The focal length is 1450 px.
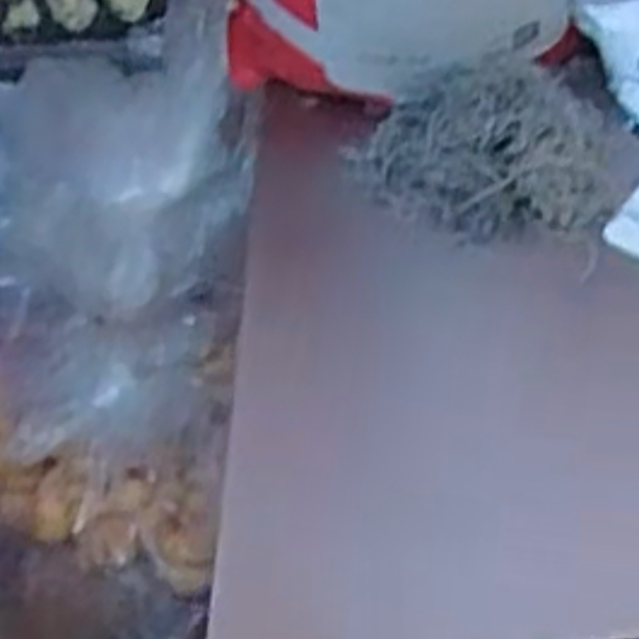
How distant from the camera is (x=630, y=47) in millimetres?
820

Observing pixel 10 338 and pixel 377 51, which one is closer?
pixel 377 51

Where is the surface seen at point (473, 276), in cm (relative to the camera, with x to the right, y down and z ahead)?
(8.3, -2.4, 78.1)

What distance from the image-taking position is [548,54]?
2.732ft

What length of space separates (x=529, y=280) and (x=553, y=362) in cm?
4.6

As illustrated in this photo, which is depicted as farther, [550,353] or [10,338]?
[10,338]

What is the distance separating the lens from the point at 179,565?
3.447ft

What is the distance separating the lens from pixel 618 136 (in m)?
0.826

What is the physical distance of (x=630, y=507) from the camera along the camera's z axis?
74.6 centimetres

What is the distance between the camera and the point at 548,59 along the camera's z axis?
32.88 inches

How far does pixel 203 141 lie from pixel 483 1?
23.0cm

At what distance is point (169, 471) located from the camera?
1.042 meters

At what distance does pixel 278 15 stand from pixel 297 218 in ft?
0.397

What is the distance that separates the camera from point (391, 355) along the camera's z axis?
0.780 m

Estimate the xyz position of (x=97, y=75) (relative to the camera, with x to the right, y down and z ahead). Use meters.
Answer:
(-0.165, -0.181, 1.069)

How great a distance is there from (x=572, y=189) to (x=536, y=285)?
0.057 metres

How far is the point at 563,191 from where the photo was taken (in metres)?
0.779

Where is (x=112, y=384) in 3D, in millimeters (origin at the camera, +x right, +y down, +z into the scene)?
(-147, 46, 1043)

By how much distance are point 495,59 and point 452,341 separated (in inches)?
6.63

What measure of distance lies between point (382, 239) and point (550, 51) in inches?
5.97
